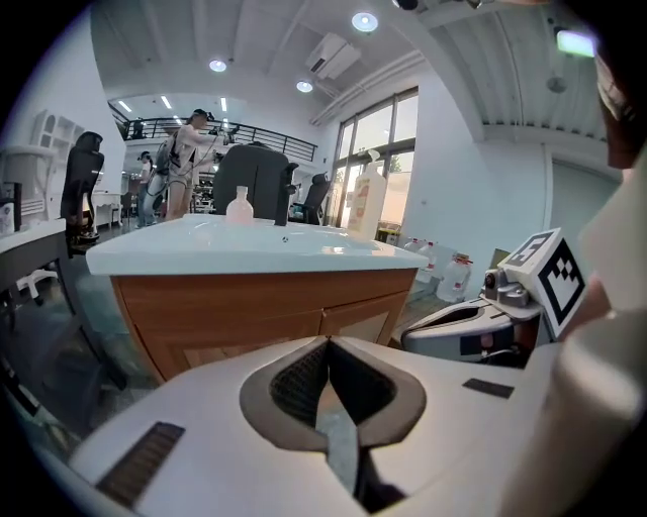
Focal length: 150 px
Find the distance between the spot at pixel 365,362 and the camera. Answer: About 7 cm
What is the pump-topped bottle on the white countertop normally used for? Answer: Dispensing liquid, such as soap
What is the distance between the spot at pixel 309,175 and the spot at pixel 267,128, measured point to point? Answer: About 243 cm
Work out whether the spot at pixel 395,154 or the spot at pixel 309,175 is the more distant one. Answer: The spot at pixel 309,175
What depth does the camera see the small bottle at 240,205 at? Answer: About 39 cm
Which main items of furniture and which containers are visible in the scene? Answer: Sink cabinet, office chairs, desk, bottles
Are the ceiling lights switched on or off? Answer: Switched on
